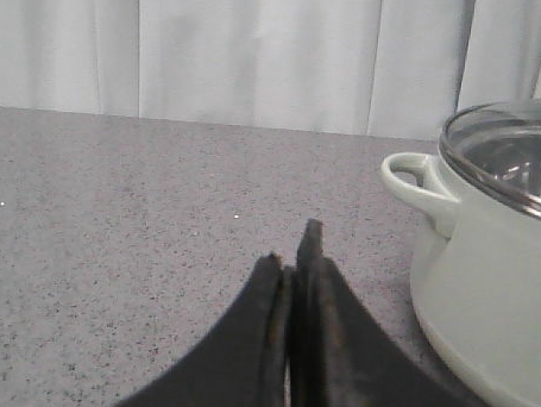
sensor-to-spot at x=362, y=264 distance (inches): 19.4
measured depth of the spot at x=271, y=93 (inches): 31.8
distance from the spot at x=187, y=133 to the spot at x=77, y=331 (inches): 16.5
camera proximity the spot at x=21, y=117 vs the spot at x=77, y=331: spot at x=77, y=331
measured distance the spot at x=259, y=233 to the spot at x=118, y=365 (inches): 7.7
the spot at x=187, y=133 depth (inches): 30.7
